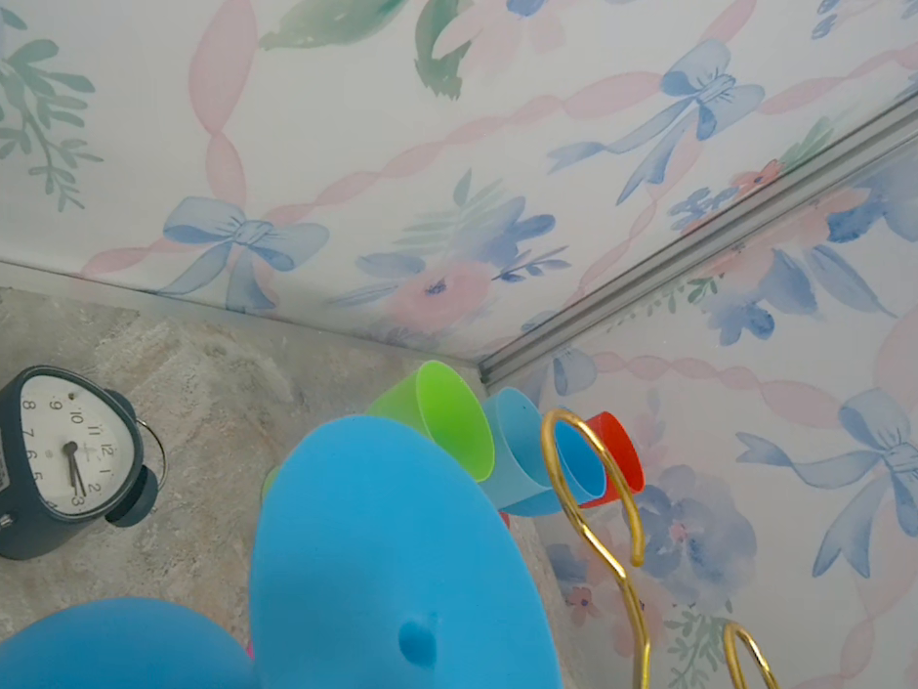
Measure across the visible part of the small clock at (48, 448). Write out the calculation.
True span ≈ 8.5 cm
Opposite edges: (23, 371), (75, 531)
Span in the image = √((75 - 23)² + (531 - 371)²) = 168 px
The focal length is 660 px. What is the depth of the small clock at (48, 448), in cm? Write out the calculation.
Depth = focal length · true span / span in the image = 660 · 8.5 / 168 = 33.4 cm
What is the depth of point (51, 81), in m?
0.359
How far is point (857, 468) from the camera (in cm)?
68.4
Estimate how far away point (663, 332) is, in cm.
82.2
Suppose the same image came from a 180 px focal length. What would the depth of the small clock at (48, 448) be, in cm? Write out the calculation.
Depth = focal length · true span / span in the image = 180 · 8.5 / 168 = 9.1 cm
